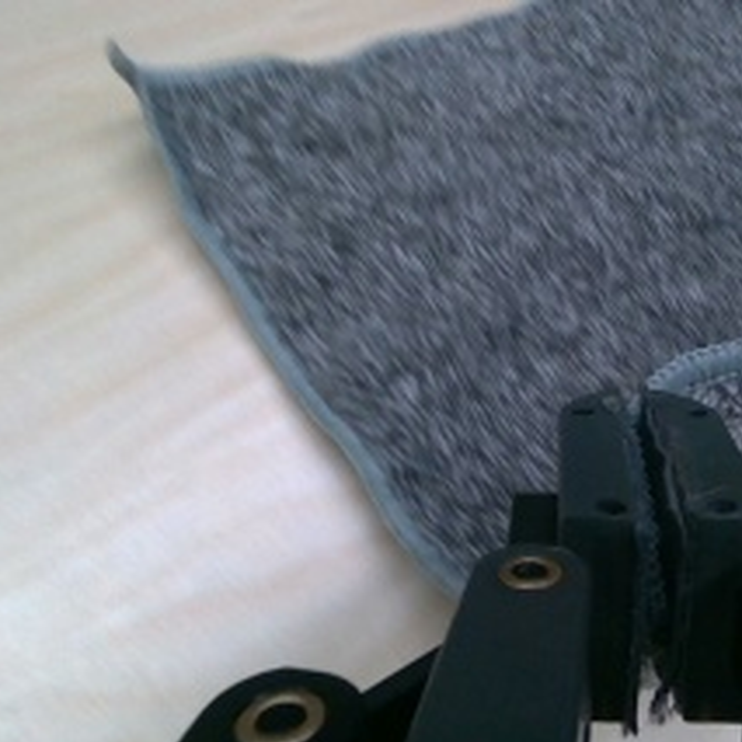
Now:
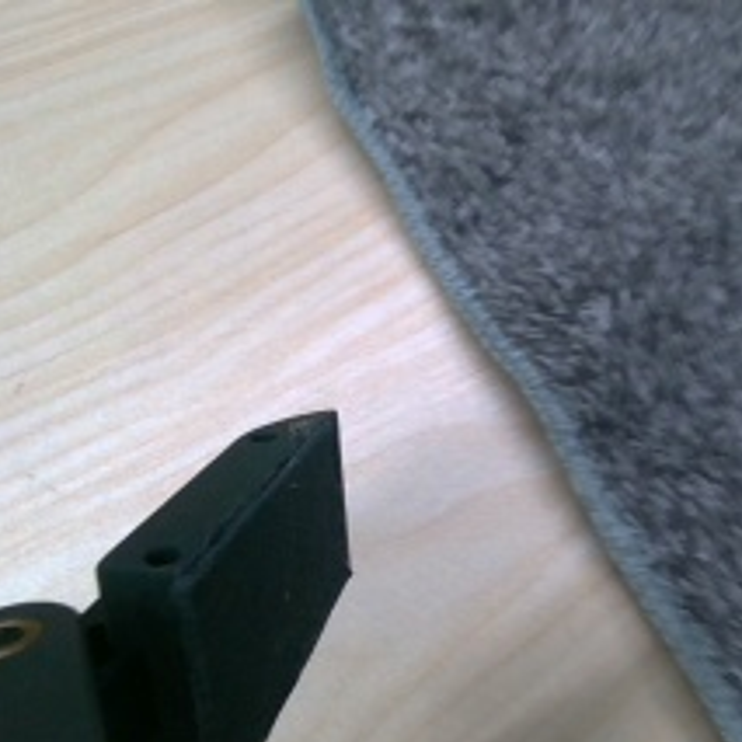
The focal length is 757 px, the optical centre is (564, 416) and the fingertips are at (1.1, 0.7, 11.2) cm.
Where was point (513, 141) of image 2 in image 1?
[343, 252]
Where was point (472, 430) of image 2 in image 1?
[316, 498]
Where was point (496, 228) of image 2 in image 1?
[326, 324]
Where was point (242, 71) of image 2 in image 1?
[104, 197]
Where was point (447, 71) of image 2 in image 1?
[287, 193]
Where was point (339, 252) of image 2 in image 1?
[196, 355]
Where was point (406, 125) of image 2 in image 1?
[250, 240]
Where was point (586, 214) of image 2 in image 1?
[402, 311]
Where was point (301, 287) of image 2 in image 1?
[164, 385]
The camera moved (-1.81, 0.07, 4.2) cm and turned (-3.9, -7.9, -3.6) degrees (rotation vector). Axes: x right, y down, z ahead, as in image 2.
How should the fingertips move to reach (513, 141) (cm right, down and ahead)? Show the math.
In image 1: (343, 252)
Lens distortion: small
Without the rotation = (343, 252) rotated by (3.9, 7.9, 3.6) degrees = (462, 193)
Shift in y = 193 − 141 = 52 px
Pixels from centre = 193 − 416 = -223 px
Depth = (focal length × move down − pixels from centre × move ahead) / shift = (757 × 0.07 − (-223) × 4.2) / 52 = (52.99 − (-936.6)) / 52 = 989.59 / 52 = 19.0 cm
Right of the camera = (x − centre x) × depth / focal length = (513 − 564) × 19.0 / 757 = -1.3 cm
Down from the camera = (y − centre y) × depth / focal length = (141 − 416) × 19.0 / 757 = -6.9 cm
From the fingertips = (right, down, depth) − fingertips = (-1.3, -6.9, 19.0) − (1.1, 0.7, 11.2) = (-2.4, -7.6, 7.8) cm
If I closed now, would that point be between the fingertips? no
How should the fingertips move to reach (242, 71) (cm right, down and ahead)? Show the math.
In image 1: (104, 197)
Lens distortion: small
Without the rotation = (104, 197) rotated by (3.9, 7.9, 3.6) degrees = (243, 133)
Shift in y = 133 − 71 = 62 px
Pixels from centre = 133 − 416 = -283 px
Depth = (focal length × move down − pixels from centre × move ahead) / shift = (757 × 0.07 − (-283) × 4.2) / 62 = (52.99 − (-1188.6)) / 62 = 1241.59 / 62 = 20.0 cm
Right of the camera = (x − centre x) × depth / focal length = (242 − 564) × 20.0 / 757 = -8.5 cm
Down from the camera = (y − centre y) × depth / focal length = (71 − 416) × 20.0 / 757 = -9.1 cm
From the fingertips = (right, down, depth) − fingertips = (-8.5, -9.1, 20.0) − (1.1, 0.7, 11.2) = (-9.6, -9.8, 8.8) cm
If I closed now, would that point be between the fingertips? no
